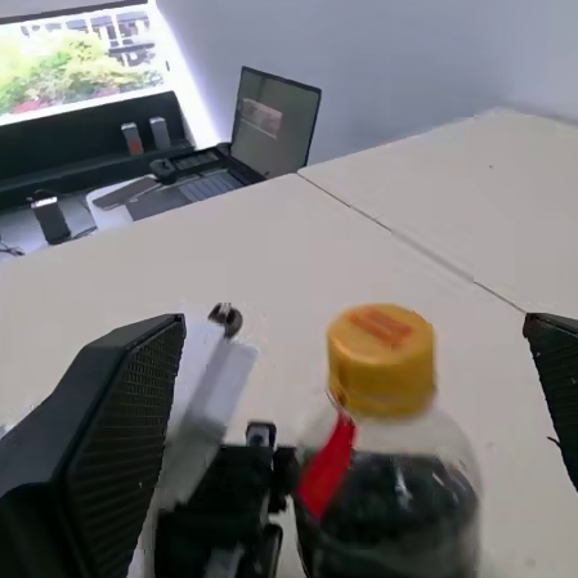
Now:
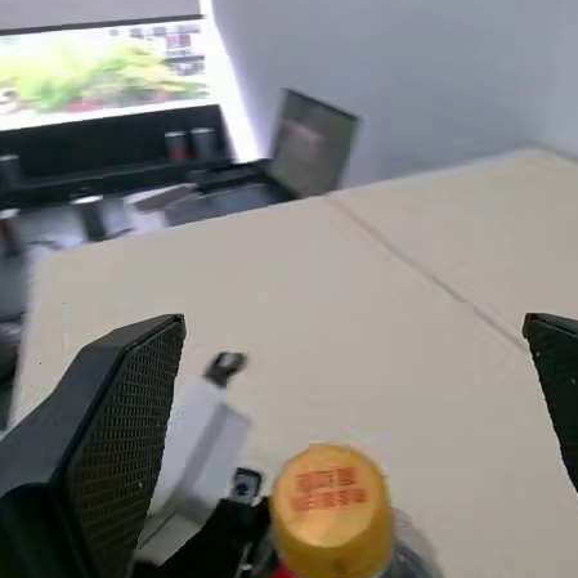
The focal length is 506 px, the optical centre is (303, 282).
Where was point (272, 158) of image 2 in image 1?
[233, 141]
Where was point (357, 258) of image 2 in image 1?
[336, 233]
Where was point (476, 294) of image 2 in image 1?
[463, 258]
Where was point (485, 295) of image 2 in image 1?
[472, 259]
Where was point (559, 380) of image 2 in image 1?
on the gripper
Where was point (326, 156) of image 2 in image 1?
[290, 133]
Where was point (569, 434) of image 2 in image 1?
on the gripper
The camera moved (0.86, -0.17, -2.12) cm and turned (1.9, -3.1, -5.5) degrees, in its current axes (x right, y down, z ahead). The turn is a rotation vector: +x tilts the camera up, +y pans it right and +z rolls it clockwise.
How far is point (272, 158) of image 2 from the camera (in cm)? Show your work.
Match in image 1: (233, 141)
Lens distortion: small
With the camera's turn undone = (233, 141) rotated by (-1.9, 3.1, 5.5) degrees = (274, 155)
Shift in y = 155 - 158 = -3 px, too small to triangulate
Depth ≈ 112.6 cm
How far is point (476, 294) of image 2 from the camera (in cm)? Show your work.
Match in image 1: (463, 258)
Lens distortion: small
With the camera's turn undone = (463, 258) rotated by (-1.9, 3.1, 5.5) degrees = (494, 292)
Shift in x = 494 - 476 = 18 px
Pixels from centre = 494 - 303 = 191 px
Depth = (focal length × move right - pixels from centre × move ahead) / shift = (506 × 0.86 - 191 × (-2.12)) / 18 = (435.16 - (-404.92)) / 18 = 840.08 / 18 = 46.7 cm
